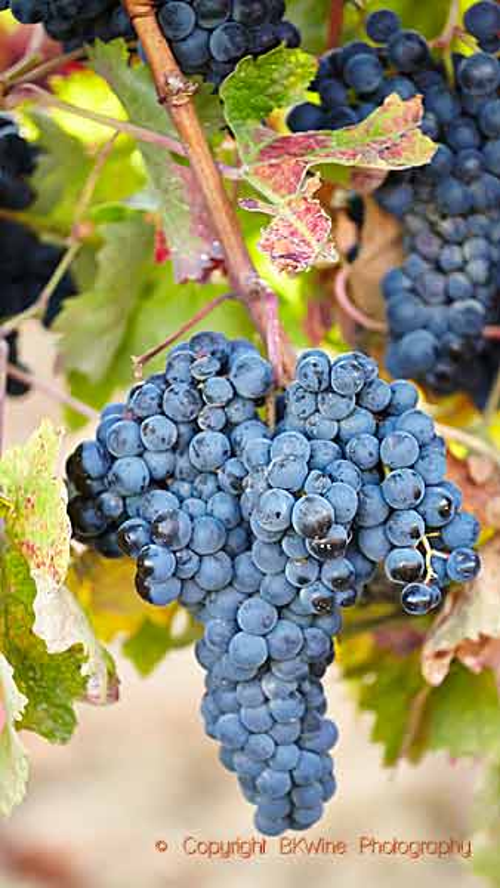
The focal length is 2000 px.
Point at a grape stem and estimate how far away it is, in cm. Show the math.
Location: (176, 335)
Edges: (133, 370), (231, 293)
Span in the image = sqrt((231 - 133)^2 + (370 - 293)^2) = 125 px
Physical span: about 4.4 cm
Distance from the camera = focal length * physical span / span in the image = 2000 * 4.4 / 125 = 70.4 cm
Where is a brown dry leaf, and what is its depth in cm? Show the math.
Location: (375, 259)
Edges: (367, 314), (375, 200)
Span in the image = sqrt((375 - 367)^2 + (314 - 200)^2) = 114 px
Physical span: about 4.9 cm
Distance from the camera = focal length * physical span / span in the image = 2000 * 4.9 / 114 = 86.0 cm
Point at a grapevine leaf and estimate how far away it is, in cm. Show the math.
Location: (160, 165)
Edges: (113, 43), (204, 274)
Span in the image = sqrt((204 - 113)^2 + (274 - 43)^2) = 248 px
Physical span: about 9.2 cm
Distance from the camera = focal length * physical span / span in the image = 2000 * 9.2 / 248 = 74.2 cm
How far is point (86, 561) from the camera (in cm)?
80.4
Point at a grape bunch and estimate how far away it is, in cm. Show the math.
Location: (271, 537)
Edges: (244, 342), (306, 826)
Span in the image = sqrt((306 - 244)^2 + (826 - 342)^2) = 488 px
Physical span: about 16.5 cm
Distance from the camera = focal length * physical span / span in the image = 2000 * 16.5 / 488 = 67.6 cm
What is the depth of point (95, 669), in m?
0.705
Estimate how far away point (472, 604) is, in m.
0.765
